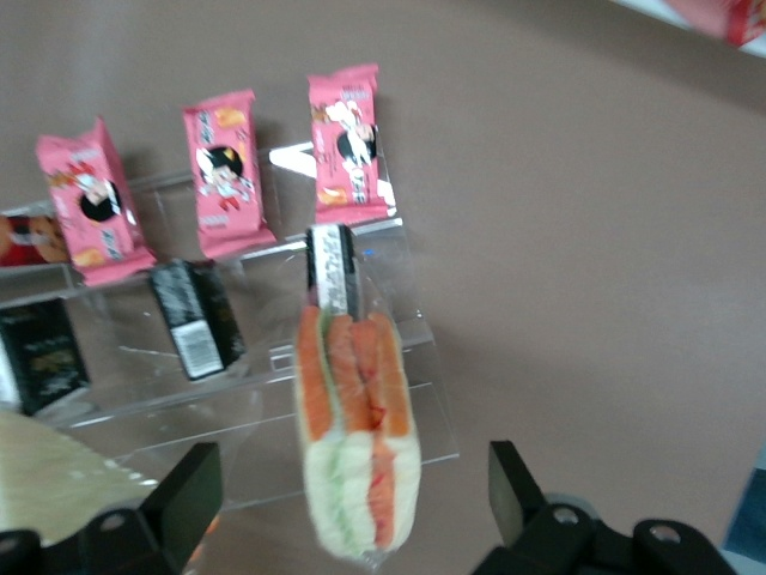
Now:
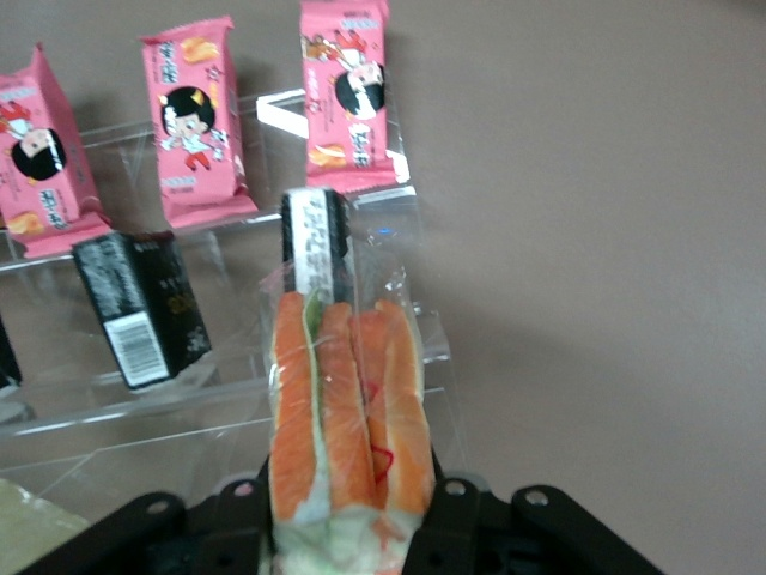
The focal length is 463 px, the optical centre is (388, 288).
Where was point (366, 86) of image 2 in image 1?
[362, 142]
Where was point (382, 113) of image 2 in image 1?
[375, 161]
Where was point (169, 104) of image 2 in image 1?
[206, 160]
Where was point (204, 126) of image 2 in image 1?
[233, 175]
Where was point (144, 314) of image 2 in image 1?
[203, 321]
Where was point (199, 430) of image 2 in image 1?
[225, 429]
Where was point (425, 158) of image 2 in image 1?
[408, 194]
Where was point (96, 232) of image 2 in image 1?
[146, 262]
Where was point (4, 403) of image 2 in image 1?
[78, 402]
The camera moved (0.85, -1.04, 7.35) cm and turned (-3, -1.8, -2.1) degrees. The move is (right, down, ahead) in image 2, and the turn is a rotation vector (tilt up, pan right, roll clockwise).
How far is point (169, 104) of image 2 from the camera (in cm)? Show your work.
In image 1: (206, 160)
Lens distortion: small
Corrected for the turn = (206, 160) rotated by (3, 1.8, 2.1) degrees = (225, 129)
Parallax in x = 225 - 169 = 56 px
Pixels from centre = 225 - 388 = -163 px
Depth = (focal length × move right - pixels from centre × move ahead) / parallax = (463 × 0.85 - (-163) × 7.35) / 56 = (393.55 - (-1198.05)) / 56 = 1591.6 / 56 = 28.4 cm
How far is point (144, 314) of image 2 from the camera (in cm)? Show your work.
In image 1: (203, 321)
Lens distortion: small
Corrected for the turn = (203, 321) rotated by (3, 1.8, 2.1) degrees = (219, 290)
Parallax in x = 219 - 144 = 75 px
Pixels from centre = 219 - 388 = -169 px
Depth = (focal length × move right - pixels from centre × move ahead) / parallax = (463 × 0.85 - (-169) × 7.35) / 75 = (393.55 - (-1242.15)) / 75 = 1635.7 / 75 = 21.8 cm
